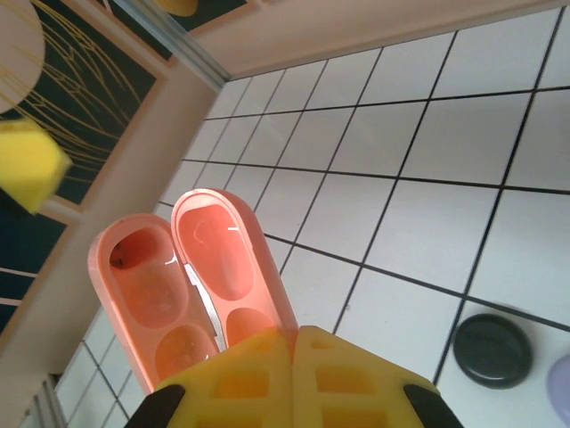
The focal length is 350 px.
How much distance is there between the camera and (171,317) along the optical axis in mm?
109

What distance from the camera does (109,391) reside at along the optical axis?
53.7 cm

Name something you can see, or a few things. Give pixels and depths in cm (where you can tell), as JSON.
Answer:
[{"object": "lavender disc", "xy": [563, 402]}, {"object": "salmon case", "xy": [191, 277], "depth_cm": 10.1}]

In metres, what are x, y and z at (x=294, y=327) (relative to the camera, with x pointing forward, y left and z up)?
(0.086, -0.002, -0.027)

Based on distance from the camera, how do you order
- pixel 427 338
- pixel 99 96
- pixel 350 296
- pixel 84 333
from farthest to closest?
pixel 84 333
pixel 99 96
pixel 350 296
pixel 427 338

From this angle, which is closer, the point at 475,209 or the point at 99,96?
the point at 475,209

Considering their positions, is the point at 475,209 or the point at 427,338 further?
the point at 475,209

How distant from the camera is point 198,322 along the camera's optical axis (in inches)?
4.35

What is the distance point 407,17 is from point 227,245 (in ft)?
1.601

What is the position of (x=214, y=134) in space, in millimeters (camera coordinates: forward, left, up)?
(698, 140, 166)

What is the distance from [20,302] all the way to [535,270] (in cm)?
79.1

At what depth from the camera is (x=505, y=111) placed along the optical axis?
326 millimetres

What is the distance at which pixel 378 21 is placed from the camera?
489 millimetres

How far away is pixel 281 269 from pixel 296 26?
40.6 cm

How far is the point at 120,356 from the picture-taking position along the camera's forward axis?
55.9 centimetres

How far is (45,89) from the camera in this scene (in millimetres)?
624

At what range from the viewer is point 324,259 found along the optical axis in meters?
0.386

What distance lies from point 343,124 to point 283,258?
0.192 meters
